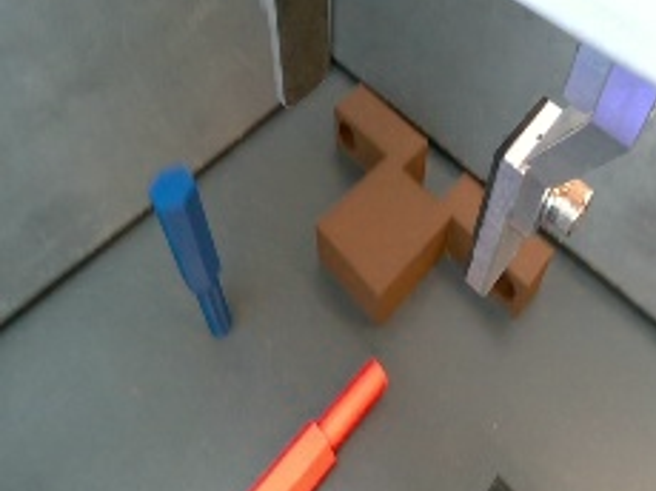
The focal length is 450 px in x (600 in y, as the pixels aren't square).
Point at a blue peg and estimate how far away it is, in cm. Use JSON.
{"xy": [172, 192], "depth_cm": 21.4}
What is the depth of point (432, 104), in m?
0.37
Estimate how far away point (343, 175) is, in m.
0.36
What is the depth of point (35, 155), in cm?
29.5
